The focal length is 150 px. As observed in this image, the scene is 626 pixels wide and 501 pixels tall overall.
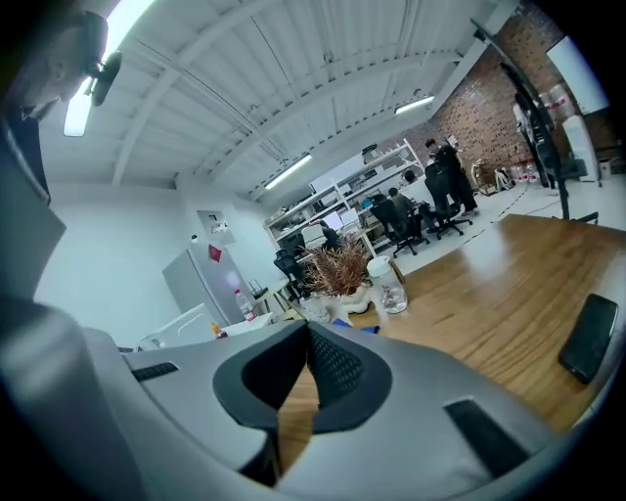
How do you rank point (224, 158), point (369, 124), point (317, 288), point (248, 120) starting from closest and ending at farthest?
point (317, 288), point (248, 120), point (224, 158), point (369, 124)

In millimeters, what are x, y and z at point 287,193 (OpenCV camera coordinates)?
(-659, -1512, 3874)

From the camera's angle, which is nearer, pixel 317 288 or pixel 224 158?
pixel 317 288

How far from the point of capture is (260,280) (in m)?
2.442

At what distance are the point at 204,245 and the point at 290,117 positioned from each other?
6.855 feet

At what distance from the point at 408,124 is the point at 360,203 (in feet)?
8.647

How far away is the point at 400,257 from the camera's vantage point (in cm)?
234.7

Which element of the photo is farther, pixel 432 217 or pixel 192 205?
pixel 432 217

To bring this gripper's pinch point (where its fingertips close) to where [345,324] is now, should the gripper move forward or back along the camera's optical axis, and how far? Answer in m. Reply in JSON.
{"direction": "forward", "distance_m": 0.268}

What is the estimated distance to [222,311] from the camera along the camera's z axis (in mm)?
1091

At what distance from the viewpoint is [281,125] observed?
1818 millimetres

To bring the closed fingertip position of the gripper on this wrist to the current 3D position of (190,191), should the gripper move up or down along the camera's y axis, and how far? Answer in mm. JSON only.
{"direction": "up", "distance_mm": 885}

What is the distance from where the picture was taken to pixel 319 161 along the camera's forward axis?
3506 mm

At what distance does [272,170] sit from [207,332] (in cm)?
350.1

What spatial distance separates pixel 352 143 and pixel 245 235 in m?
3.353

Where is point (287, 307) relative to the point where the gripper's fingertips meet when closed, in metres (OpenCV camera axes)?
(-0.346, 0.816, 1.956)

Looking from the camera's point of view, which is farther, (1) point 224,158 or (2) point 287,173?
(2) point 287,173

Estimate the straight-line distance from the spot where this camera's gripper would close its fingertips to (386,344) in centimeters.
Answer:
6.3

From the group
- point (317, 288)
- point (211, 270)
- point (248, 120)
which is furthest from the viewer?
point (248, 120)

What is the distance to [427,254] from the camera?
1900 millimetres

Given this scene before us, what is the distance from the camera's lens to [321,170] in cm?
359.5

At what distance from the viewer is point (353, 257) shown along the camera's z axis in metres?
0.435

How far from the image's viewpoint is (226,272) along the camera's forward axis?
1350 millimetres

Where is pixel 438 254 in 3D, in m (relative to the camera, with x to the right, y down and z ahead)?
(1.815, 0.092, 1.720)

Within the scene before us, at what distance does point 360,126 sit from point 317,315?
13.303 feet

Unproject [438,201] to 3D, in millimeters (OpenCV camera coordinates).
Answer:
(2059, -766, 1890)

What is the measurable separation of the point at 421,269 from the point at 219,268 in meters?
1.527
